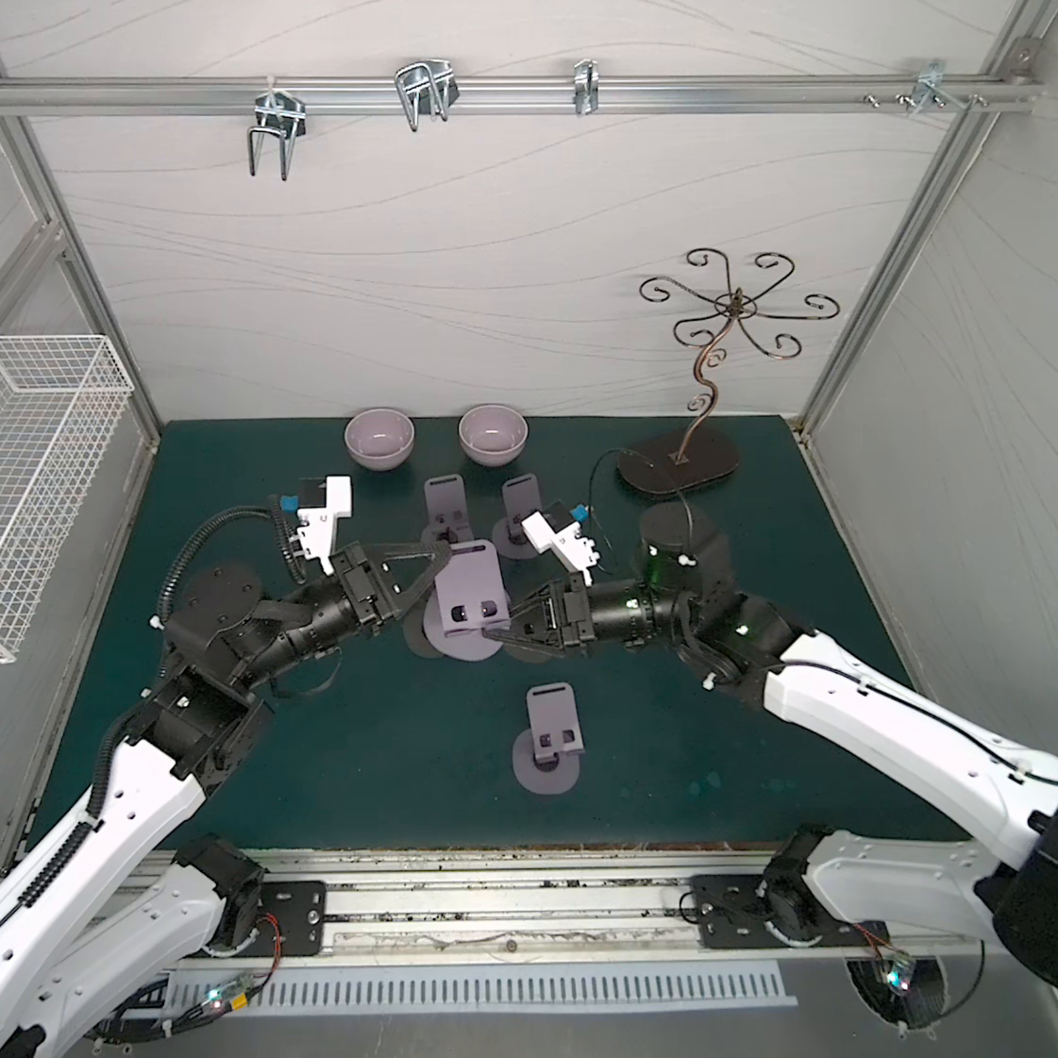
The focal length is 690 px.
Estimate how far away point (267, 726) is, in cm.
54.4
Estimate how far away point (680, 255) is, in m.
1.027
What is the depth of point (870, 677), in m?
0.515
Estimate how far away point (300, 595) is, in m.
0.582
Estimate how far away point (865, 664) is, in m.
0.527
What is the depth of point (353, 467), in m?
1.162
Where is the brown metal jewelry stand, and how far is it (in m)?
(664, 464), 1.165 m
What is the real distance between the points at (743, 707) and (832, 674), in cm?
8.0
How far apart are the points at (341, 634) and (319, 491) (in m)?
0.125
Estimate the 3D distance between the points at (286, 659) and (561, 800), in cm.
45.6
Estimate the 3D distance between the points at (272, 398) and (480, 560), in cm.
73.1
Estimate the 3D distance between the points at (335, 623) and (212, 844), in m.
0.303
